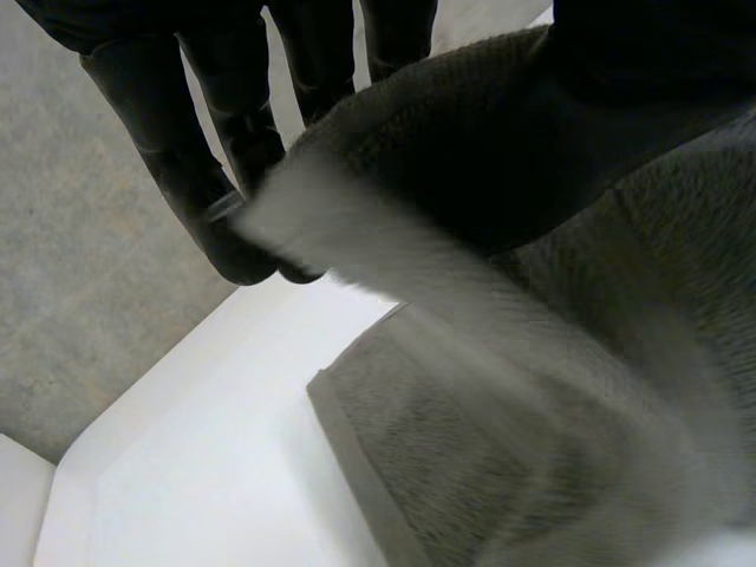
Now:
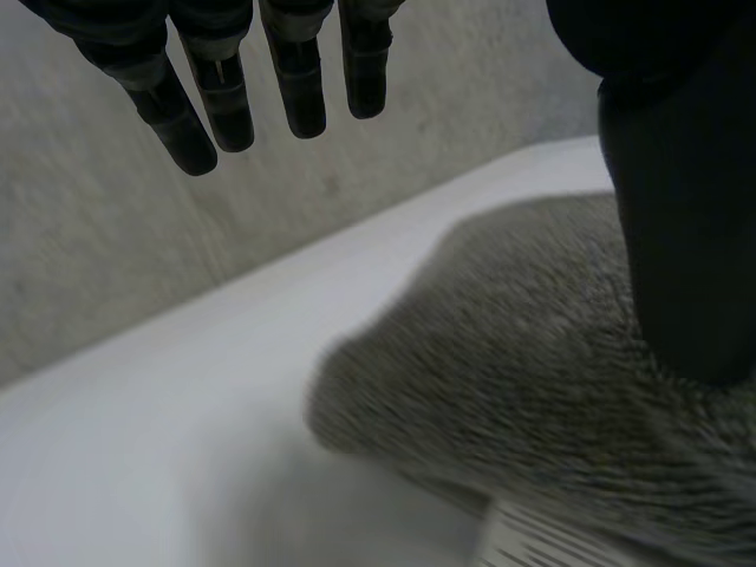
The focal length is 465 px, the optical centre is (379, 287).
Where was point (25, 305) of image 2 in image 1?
[155, 304]
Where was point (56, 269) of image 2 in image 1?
[175, 268]
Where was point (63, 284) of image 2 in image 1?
[183, 280]
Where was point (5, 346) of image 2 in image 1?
[145, 344]
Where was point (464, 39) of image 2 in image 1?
out of view
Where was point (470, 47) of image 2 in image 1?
out of view
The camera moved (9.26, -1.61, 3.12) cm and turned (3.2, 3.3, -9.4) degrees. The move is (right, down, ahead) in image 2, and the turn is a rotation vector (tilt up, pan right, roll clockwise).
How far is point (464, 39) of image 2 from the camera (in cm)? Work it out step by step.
Match in image 1: out of view, so can't triangulate
Depth: about 75.1 cm
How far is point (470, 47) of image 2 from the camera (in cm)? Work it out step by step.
Match in image 1: out of view, so can't triangulate
Depth: about 76.1 cm
